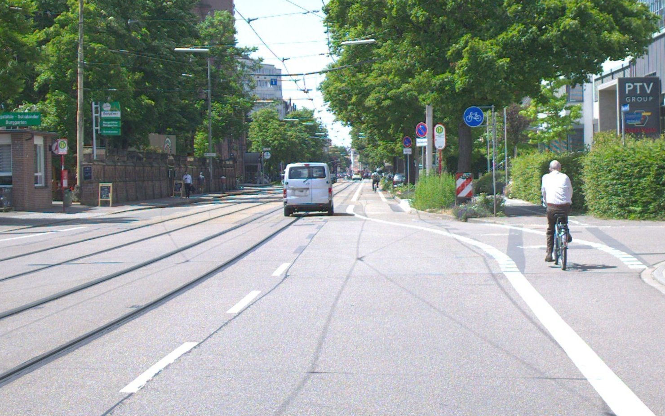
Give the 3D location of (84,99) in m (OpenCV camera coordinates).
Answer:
(-12.80, -5.54, 79.40)

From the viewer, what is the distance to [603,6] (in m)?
45.0

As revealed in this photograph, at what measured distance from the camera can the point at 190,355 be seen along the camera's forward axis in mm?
12777

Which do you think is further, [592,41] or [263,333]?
[592,41]

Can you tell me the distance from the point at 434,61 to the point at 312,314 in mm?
31622

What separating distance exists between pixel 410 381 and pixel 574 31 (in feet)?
115

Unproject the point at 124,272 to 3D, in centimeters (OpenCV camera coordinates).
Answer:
(-315, 98, 2340)

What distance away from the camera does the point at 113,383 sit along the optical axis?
11177 millimetres

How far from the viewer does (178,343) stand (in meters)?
13.6

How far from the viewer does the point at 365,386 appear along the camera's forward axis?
36.4ft

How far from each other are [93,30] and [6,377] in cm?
6896

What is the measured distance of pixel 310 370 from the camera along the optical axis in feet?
39.0

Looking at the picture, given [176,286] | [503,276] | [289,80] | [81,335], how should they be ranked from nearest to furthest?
[81,335] < [176,286] < [503,276] < [289,80]

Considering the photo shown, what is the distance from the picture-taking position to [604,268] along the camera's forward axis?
23.4m

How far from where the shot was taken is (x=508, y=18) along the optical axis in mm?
46562

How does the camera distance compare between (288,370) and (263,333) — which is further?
(263,333)

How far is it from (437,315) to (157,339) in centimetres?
371

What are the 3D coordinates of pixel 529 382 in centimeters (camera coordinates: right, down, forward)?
(146, 128, 1144)

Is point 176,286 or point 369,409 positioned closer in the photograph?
point 369,409

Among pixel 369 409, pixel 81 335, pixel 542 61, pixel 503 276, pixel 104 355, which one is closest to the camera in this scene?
pixel 369 409

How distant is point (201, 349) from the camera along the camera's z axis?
519 inches

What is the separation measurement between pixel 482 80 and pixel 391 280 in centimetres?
2425

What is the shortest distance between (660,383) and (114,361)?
4293 millimetres
